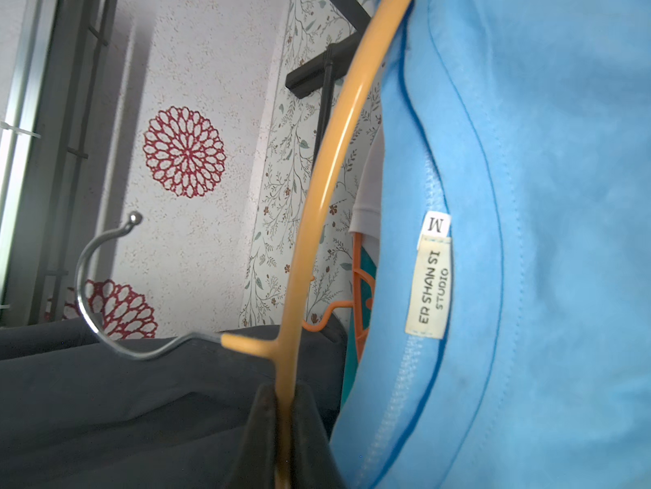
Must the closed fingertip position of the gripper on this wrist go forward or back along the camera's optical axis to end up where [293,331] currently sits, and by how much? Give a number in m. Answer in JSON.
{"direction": "back", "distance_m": 0.024}

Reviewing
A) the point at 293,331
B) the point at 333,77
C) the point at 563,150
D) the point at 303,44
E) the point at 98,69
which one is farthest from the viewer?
the point at 303,44

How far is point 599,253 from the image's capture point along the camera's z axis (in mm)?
99

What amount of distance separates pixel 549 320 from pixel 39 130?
1.771 ft

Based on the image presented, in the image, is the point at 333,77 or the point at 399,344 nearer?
the point at 399,344

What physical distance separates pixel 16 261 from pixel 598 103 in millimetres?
553

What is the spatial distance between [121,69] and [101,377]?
1.481 ft

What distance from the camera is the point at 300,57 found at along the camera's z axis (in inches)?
22.56

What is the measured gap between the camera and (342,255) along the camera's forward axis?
433mm

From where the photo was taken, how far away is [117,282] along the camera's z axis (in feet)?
1.471

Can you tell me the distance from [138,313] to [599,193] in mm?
598

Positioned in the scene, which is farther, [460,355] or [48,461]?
[48,461]

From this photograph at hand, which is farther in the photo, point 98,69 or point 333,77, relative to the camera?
point 333,77

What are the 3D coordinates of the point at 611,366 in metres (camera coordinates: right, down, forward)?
(0.091, 0.037, 0.101)

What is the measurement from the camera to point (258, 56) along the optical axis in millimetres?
585

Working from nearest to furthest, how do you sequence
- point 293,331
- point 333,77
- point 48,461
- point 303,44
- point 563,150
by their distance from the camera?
point 293,331
point 563,150
point 48,461
point 333,77
point 303,44

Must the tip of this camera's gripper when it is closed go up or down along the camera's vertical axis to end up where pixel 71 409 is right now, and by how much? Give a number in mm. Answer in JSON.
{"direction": "down", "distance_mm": 99}

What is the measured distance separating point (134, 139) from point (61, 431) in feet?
1.356

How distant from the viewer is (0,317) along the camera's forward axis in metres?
0.312

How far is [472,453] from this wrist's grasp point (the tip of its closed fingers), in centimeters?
6.3

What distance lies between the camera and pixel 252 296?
23.57 inches

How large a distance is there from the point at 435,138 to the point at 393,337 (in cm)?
6.8

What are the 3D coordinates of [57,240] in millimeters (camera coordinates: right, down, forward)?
(-344, -5, 307)

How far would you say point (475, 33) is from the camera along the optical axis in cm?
9.5

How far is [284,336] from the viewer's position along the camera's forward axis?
0.071 meters

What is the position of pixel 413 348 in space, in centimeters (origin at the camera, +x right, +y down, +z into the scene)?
(3.0, 3.5, 10.3)

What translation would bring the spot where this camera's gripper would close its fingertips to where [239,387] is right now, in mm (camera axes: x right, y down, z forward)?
(-98, 120, 241)
